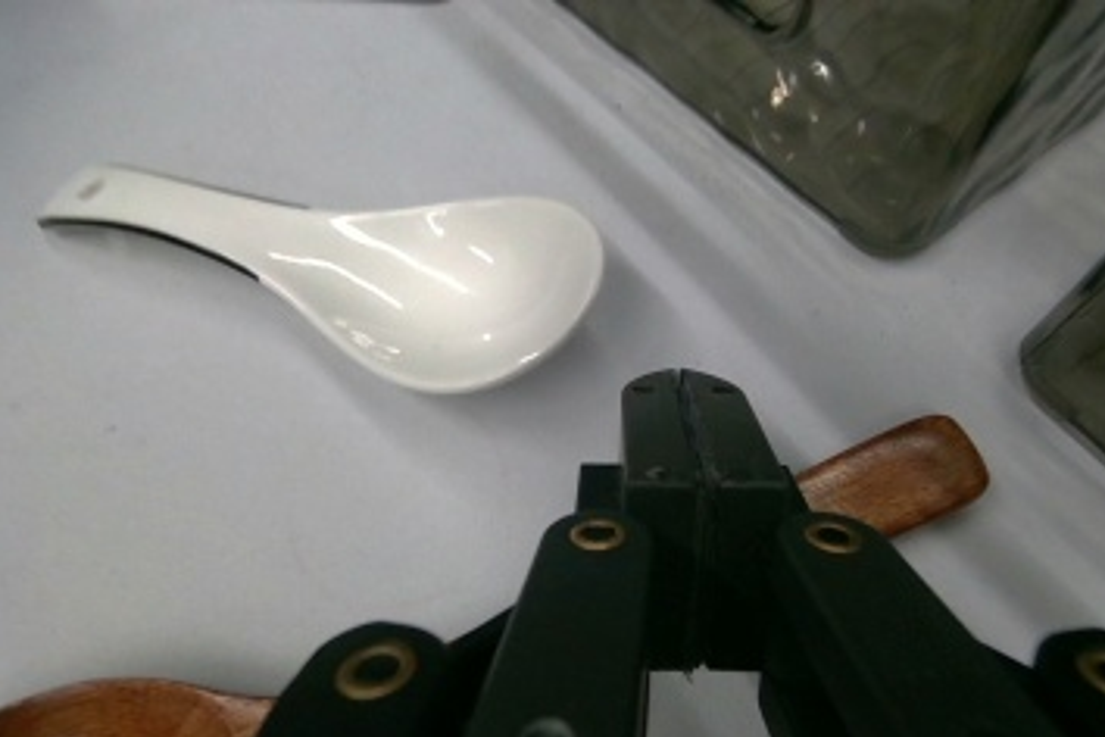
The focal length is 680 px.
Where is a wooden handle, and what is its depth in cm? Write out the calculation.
Location: (900, 469)
Edges: (875, 439), (915, 527)
Span in the image = √((915 − 875)² + (527 − 439)²) = 97 px
Physical span ≈ 1.5 cm
Depth = focal length × physical span ÷ span in the image = 680 × 1.5 ÷ 97 = 10.5 cm
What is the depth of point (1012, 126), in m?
0.113
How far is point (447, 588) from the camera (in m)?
0.111
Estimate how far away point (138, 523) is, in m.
0.120
